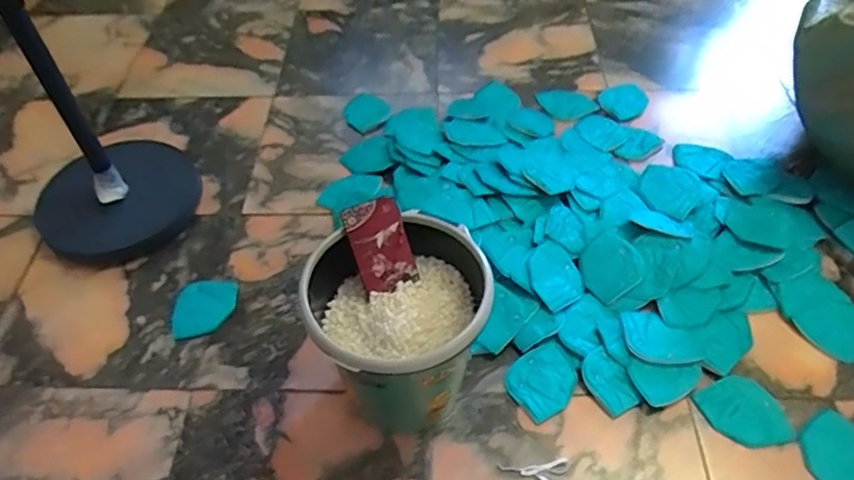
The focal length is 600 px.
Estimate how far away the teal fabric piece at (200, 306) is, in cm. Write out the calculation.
Edge pixels: (173, 306), (236, 306)
True size ≈ 11.7 cm
Size in the image = 236 - 173 = 63 px
Depth = focal length × true size / size in the image = 600 × 11.7 / 63 = 111.4 cm
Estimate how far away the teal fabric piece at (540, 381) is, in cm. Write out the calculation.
Edge pixels: (517, 404), (570, 355)
True size ≈ 11.7 cm
Size in the image = √((570 - 517)² + (404 - 355)²) = 72 px
Depth = focal length × true size / size in the image = 600 × 11.7 / 72 = 97.5 cm
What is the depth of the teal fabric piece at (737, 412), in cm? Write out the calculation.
Edge pixels: (721, 377), (773, 446)
True size ≈ 13.3 cm
Size in the image = √((773 - 721)² + (446 - 377)²) = 86 px
Depth = focal length × true size / size in the image = 600 × 13.3 / 86 = 92.8 cm
